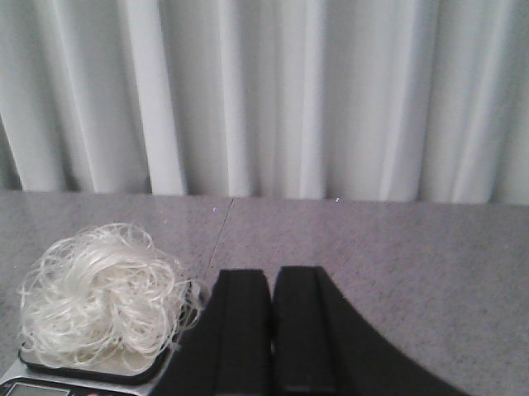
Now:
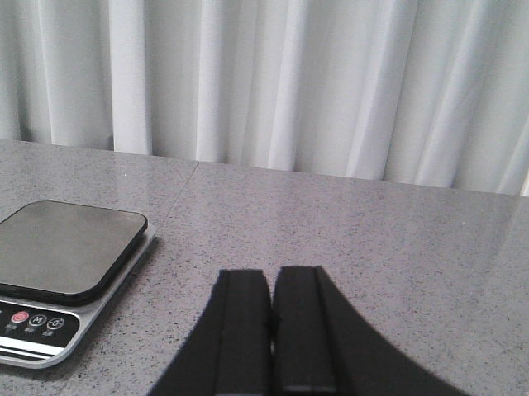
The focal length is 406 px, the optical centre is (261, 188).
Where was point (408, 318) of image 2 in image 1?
[454, 369]
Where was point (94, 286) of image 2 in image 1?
[150, 364]
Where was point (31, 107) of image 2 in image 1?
[73, 158]
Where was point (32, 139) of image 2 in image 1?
[77, 187]
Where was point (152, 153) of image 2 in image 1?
[188, 193]
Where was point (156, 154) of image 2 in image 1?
[192, 194]
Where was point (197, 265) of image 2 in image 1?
hidden
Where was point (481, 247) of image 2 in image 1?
[525, 275]
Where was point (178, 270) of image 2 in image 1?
hidden
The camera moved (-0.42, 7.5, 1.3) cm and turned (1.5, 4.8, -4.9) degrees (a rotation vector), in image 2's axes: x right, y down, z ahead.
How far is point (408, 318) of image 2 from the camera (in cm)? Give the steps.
In image 1: (454, 369)
Lens distortion: small
With the camera's turn undone = (454, 369) rotated by (-1.5, -4.8, 4.9) degrees = (400, 390)
Parallax in y = 390 - 318 = 72 px
Pixels from centre = 390 - 188 = 202 px
Depth = (focal length * move down - pixels from centre * move ahead) / parallax = (406 * 7.5 - 202 * 1.3) / 72 = (3045 - 262.6) / 72 = 2782.4 / 72 = 38.6 cm
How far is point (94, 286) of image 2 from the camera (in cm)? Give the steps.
In image 1: (150, 364)
Lens distortion: small
With the camera's turn undone = (150, 364) rotated by (-1.5, -4.8, 4.9) degrees = (95, 370)
Parallax in y = 370 - 286 = 84 px
Pixels from centre = 370 - 188 = 182 px
Depth = (focal length * move down - pixels from centre * move ahead) / parallax = (406 * 7.5 - 182 * 1.3) / 84 = (3045 - 236.6) / 84 = 2808.4 / 84 = 33.4 cm
